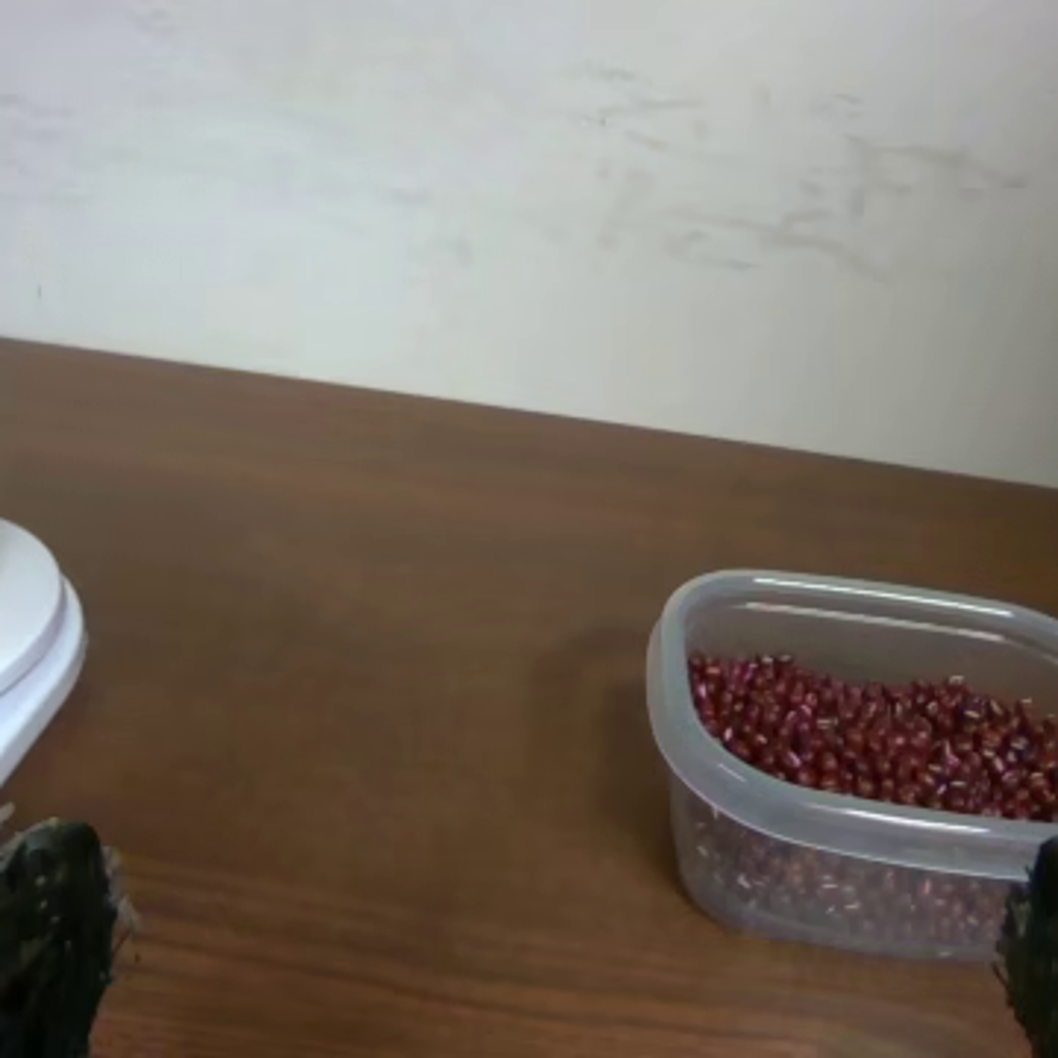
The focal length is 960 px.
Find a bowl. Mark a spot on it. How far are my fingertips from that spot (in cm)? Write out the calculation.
Where the fingertips would meet: pixel (571, 878), depth ≈ 9.5 cm
Bowl: pixel (827, 868), depth ≈ 26.3 cm
Ahead = object depth − fingertip depth = 26.3 − 9.5 = 16.8 cm
Right of the fingertips ≈ 7.0 cm
Down from the fingertips ≈ 5.9 cm
Total distance = √(ahead² + right² + down²) = √(16.8² + 7.0² + 5.9²) = 19.1 cm
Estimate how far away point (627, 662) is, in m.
0.41
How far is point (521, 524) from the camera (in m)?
0.50
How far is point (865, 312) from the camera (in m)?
0.59
